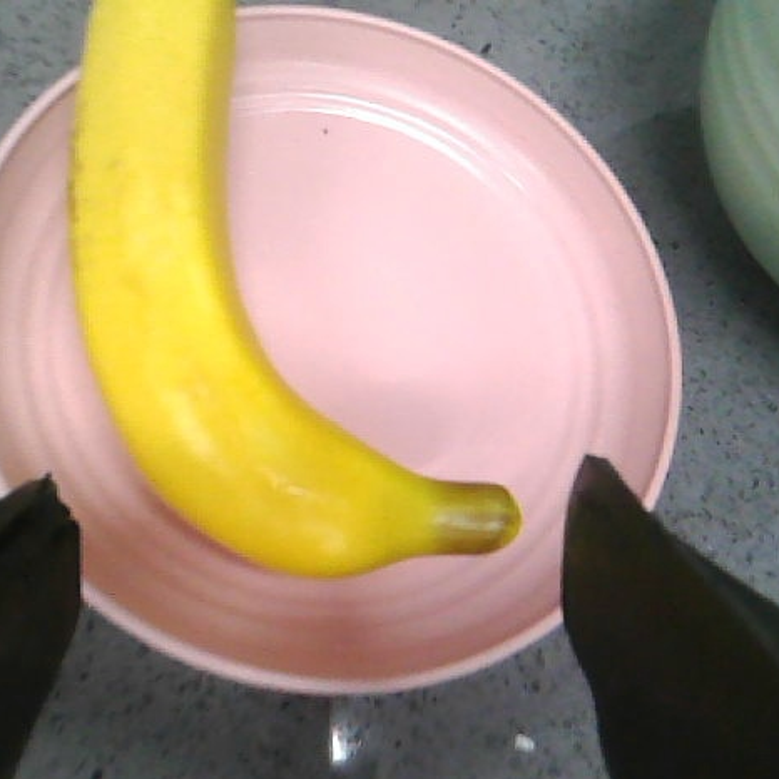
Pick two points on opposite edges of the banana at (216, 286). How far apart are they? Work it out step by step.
Physical size ≈ 14.3 cm
Opposite edges: (84, 53), (375, 568)
Size in pixels = √((375 - 84)² + (568 - 53)²) = 592 px
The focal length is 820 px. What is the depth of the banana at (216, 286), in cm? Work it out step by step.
Distance = focal length × physical size / size in pixels = 820 × 14.3 / 592 = 19.8 cm
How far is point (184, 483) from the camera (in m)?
0.179
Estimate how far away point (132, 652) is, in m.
0.198
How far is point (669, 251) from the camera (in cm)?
28.2
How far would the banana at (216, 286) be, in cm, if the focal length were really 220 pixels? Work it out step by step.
Distance = focal length × physical size / size in pixels = 220 × 14.3 / 592 = 5.3 cm
